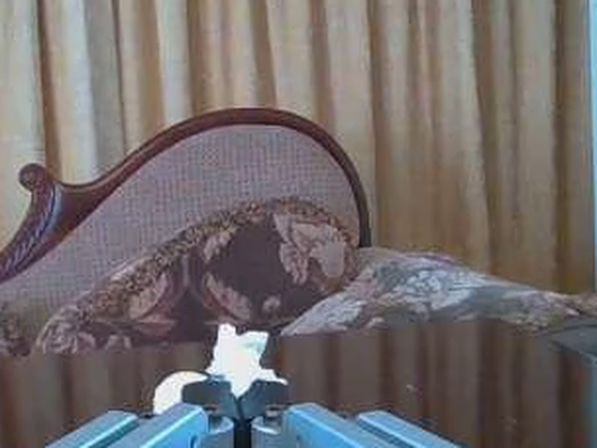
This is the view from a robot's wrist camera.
I want to know how far the surface at (16, 40) is from the camera.
A: 0.8 m B: 2.2 m C: 3.6 m D: 1.4 m
B
I'd like the distance from the camera to the surface at (374, 238).
A: 4.8 m B: 2.6 m
B
The surface at (16, 40) is how far from the surface at (374, 238)?
A: 0.7 m B: 2.5 m C: 1.3 m D: 0.3 m
C
